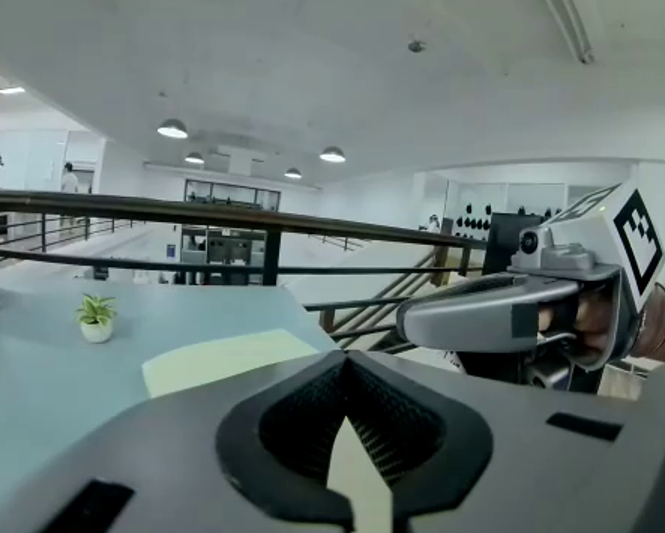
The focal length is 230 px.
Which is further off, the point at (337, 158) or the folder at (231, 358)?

The point at (337, 158).

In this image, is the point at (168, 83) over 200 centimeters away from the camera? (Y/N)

Y.

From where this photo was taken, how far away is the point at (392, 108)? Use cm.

361.2 centimeters.

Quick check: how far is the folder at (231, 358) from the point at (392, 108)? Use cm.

472.7 centimeters.

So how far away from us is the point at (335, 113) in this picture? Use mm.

3917 millimeters.

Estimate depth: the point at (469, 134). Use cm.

295.4 centimeters.

